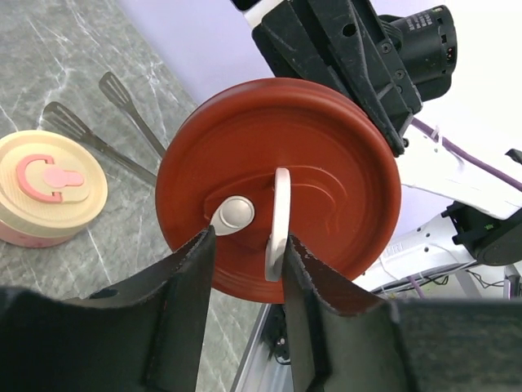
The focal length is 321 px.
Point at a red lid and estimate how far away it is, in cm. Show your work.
Position in the image: (326, 163)
Edge pixels: (159, 225), (391, 151)
Span in pixels = √((391 − 159)² + (225 − 151)²) = 244 px
True span ≈ 10.8 cm
Depth = focal length × true span ÷ span in pixels = 321 × 10.8 ÷ 244 = 14.2 cm
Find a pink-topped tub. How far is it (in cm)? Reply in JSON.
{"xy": [49, 192], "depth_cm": 32.3}
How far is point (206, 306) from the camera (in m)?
0.13
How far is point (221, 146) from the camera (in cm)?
13.4
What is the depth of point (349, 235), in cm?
15.4
